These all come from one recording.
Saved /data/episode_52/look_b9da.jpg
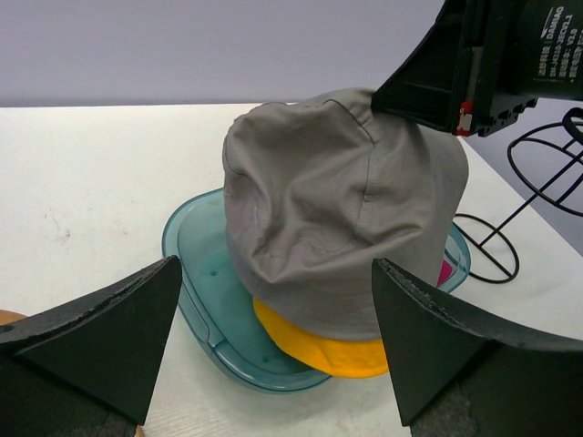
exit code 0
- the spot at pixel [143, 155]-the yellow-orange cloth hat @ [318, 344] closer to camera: the yellow-orange cloth hat @ [318, 344]
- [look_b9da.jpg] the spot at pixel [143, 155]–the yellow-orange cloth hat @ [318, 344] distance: 0.424 m
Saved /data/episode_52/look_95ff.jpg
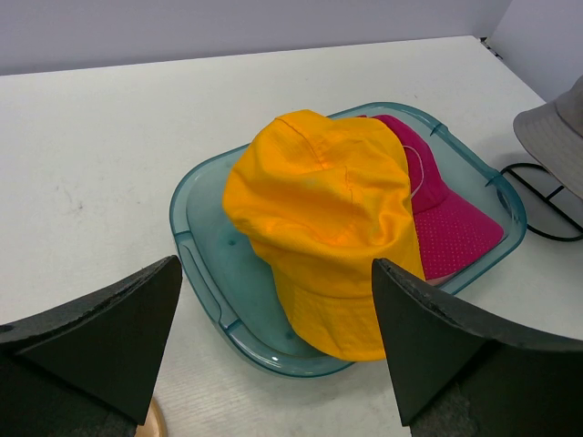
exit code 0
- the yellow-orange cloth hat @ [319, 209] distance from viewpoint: 0.292 m
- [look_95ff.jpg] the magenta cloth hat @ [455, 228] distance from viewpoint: 0.361 m
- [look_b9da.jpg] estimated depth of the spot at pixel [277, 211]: 0.277 m
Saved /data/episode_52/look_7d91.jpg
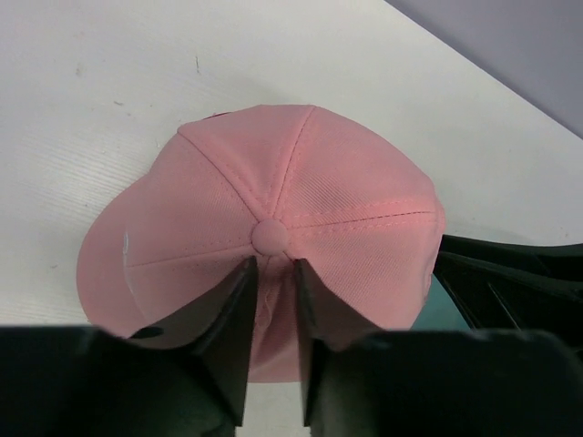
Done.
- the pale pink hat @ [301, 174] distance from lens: 0.155 m
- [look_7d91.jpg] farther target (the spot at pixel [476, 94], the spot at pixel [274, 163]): the spot at pixel [476, 94]
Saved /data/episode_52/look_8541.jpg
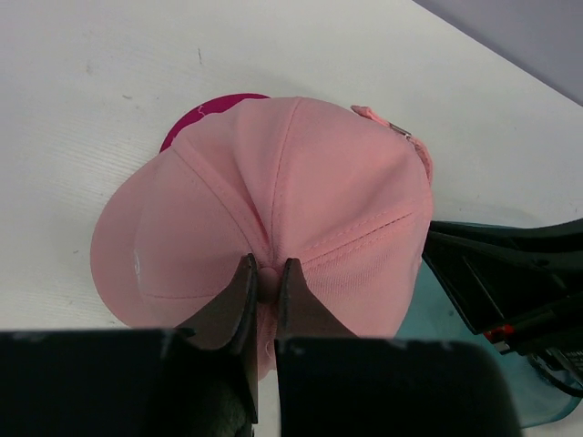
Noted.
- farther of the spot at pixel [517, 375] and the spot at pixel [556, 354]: the spot at pixel [517, 375]
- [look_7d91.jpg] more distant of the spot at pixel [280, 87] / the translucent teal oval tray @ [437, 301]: the translucent teal oval tray @ [437, 301]
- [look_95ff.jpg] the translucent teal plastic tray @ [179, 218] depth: 0.337 m
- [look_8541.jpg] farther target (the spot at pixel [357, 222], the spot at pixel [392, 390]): the spot at pixel [357, 222]
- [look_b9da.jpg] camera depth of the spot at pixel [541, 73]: 0.177 m
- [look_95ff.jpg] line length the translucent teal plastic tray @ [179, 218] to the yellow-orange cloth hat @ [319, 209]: 0.135 m
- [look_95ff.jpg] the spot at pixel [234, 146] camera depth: 0.515 m
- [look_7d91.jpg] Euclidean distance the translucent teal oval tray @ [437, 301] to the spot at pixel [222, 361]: 0.470 m
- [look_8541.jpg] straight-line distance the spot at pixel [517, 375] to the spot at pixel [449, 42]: 0.512 m
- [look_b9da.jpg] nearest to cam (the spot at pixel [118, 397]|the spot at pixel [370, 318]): the spot at pixel [118, 397]
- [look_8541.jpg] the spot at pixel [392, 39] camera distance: 0.462 m
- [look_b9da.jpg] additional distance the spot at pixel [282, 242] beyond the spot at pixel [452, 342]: 0.200 m
